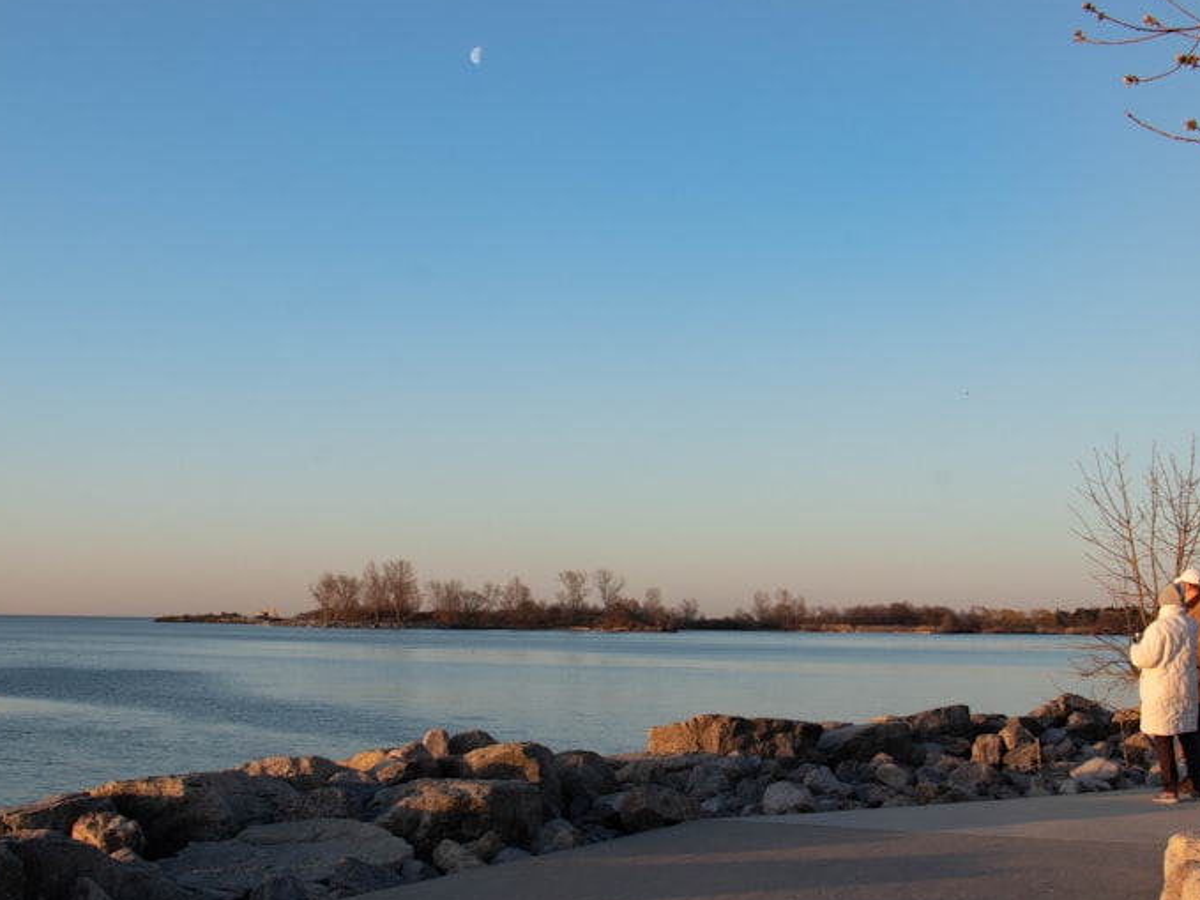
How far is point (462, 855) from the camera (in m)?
8.414
